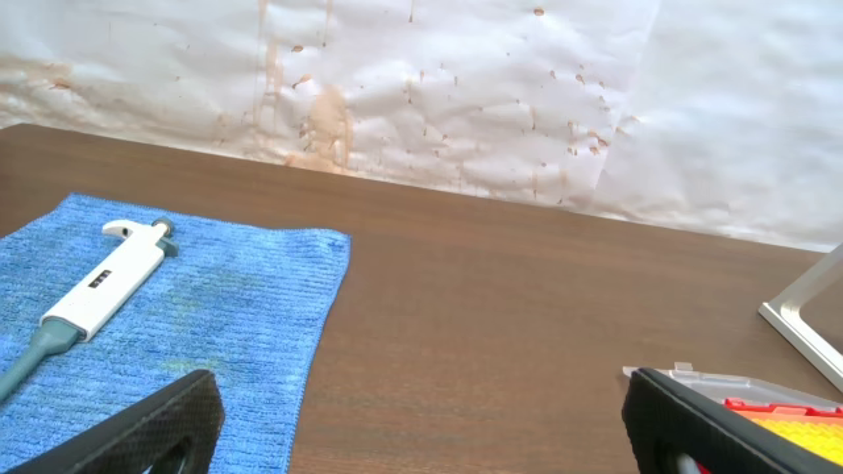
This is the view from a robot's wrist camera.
Straight-line range from the fingertips to the cloth at (224, 315): 29 cm.
